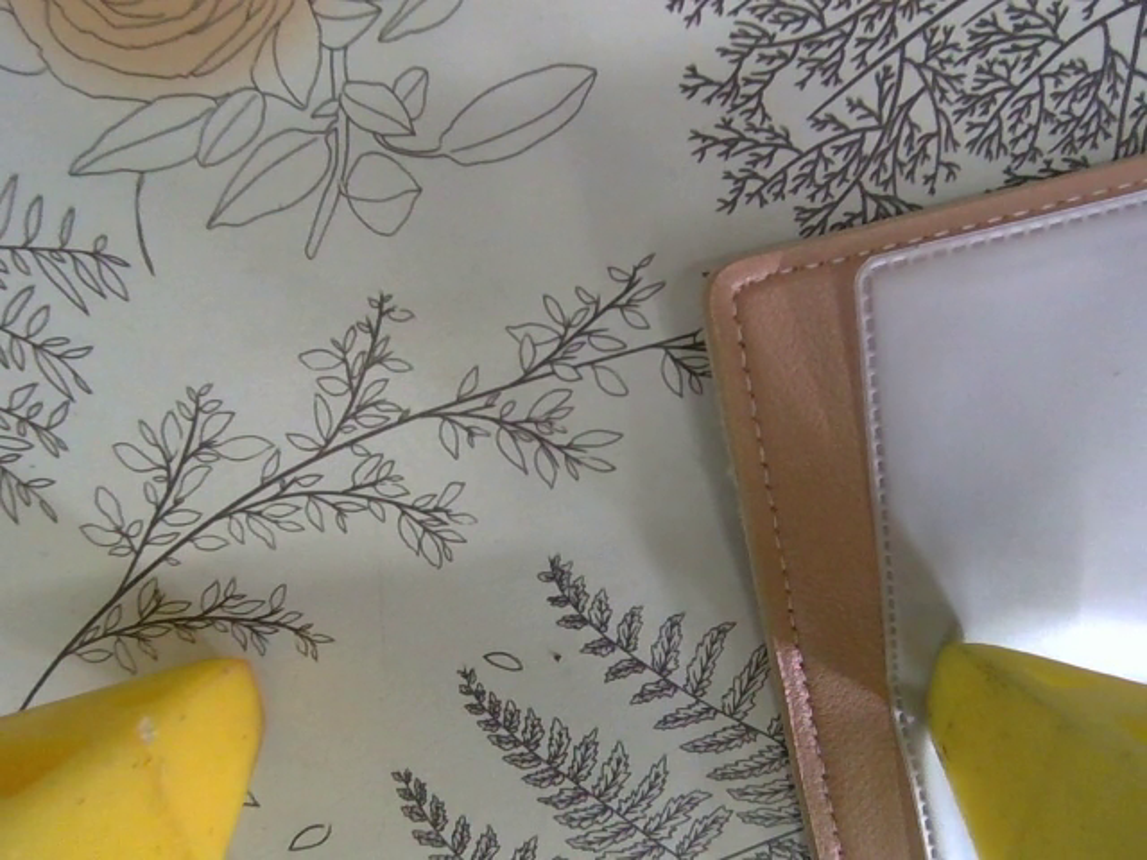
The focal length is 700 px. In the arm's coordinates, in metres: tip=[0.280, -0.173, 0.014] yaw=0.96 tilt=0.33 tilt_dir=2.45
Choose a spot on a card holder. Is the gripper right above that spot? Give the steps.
Card holder: at (785, 348)
Where the gripper would land: (592, 680)
Error right in the picture ≈ 0.024 m
Error up in the picture ≈ 0.045 m
Picture right, in the arm's axes = (cos(yaw), sin(yaw)) = (cos(0.96), sin(0.96)) = (0.574, 0.819)
Picture up, in the arm's axes = (-sin(yaw), cos(yaw)) = (-0.819, 0.574)
Move = error right * picture right + error up * picture up = 0.024 * (0.574, 0.819) + 0.045 * (-0.819, 0.574) = (-0.023, 0.045) m
Target = tip + move = (0.280, -0.173) + (-0.023, 0.045) = (0.257, -0.128) m
Length of the move = sqrt((-0.023)^2 + 0.045^2) = 0.051 m
Lined up (within 0.02 m)? 0.051 >= 0.02, so no
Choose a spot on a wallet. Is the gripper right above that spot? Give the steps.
Wallet: at (929, 371)
Where the gripper would land: (592, 680)
Error right in the picture ≈ 0.043 m
Error up in the picture ≈ 0.041 m
Picture right, in the arm's axes = (cos(yaw), sin(yaw)) = (cos(0.96), sin(0.96)) = (0.574, 0.819)
Picture up, in the arm's axes = (-sin(yaw), cos(yaw)) = (-0.819, 0.574)
Move = error right * picture right + error up * picture up = 0.043 * (0.574, 0.819) + 0.041 * (-0.819, 0.574) = (-0.009, 0.059) m
Target = tip + move = (0.280, -0.173) + (-0.009, 0.059) = (0.271, -0.114) m
Length of the move = sqrt((-0.009)^2 + 0.059^2) = 0.060 m
Lined up (within 0.02 m)? 0.060 >= 0.02, so no
